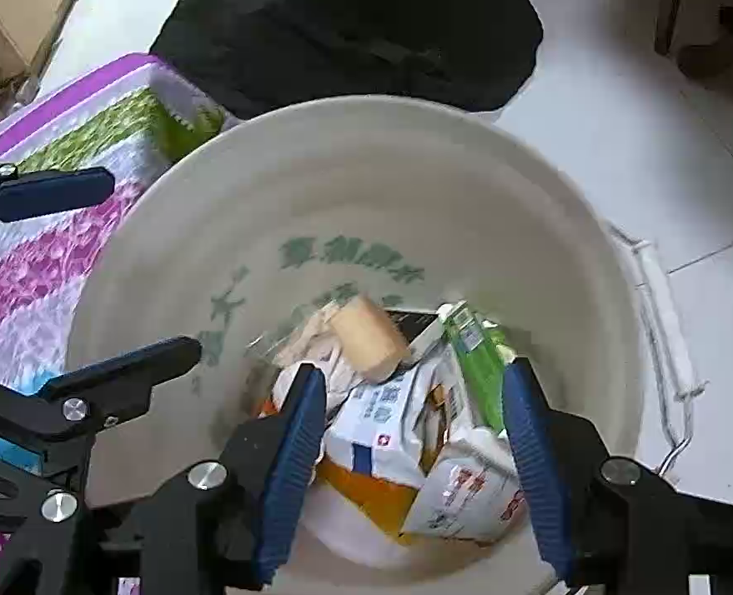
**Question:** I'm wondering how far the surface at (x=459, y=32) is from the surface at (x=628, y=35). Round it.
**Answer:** approx. 0.45 m

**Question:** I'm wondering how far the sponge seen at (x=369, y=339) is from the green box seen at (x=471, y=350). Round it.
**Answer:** approx. 0.06 m

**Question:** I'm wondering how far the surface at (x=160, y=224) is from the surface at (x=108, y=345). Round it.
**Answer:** approx. 0.07 m

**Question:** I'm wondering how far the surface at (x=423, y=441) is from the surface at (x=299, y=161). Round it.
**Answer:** approx. 0.19 m

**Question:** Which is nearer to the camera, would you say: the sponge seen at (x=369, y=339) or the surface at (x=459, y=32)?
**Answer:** the sponge seen at (x=369, y=339)

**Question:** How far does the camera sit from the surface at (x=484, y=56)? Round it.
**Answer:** approx. 0.94 m

